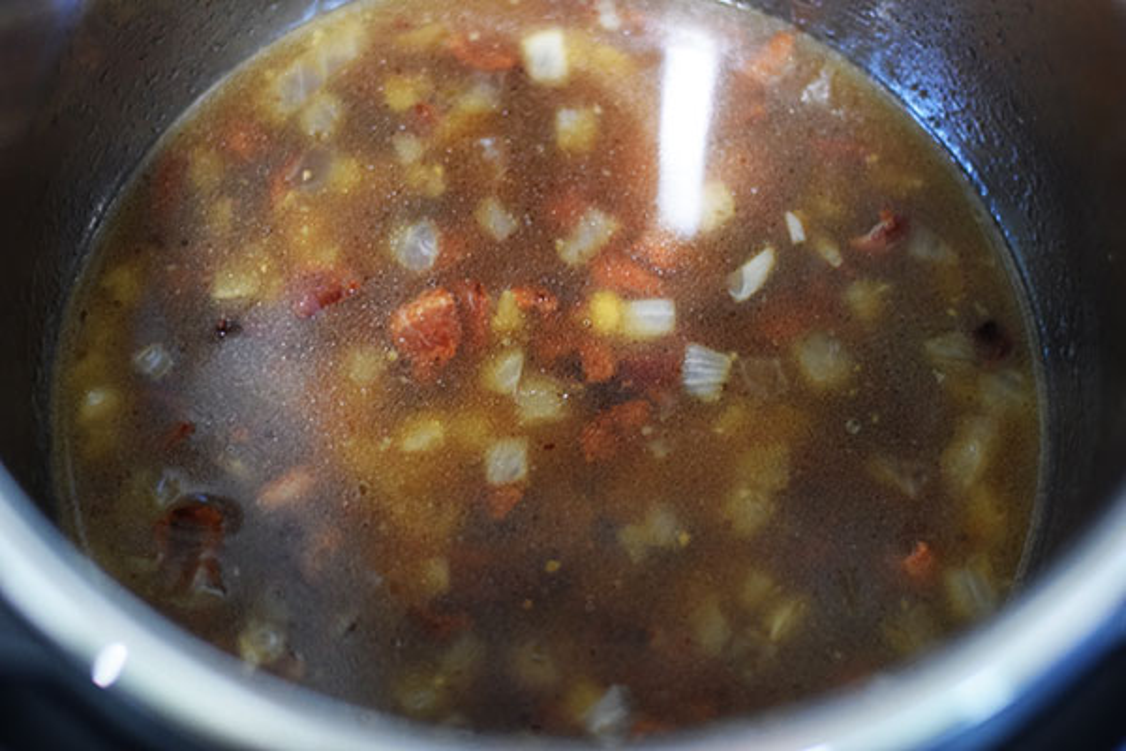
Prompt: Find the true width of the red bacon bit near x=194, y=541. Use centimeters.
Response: 1.3 cm

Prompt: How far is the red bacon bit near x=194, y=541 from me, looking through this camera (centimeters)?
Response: 39.2 cm

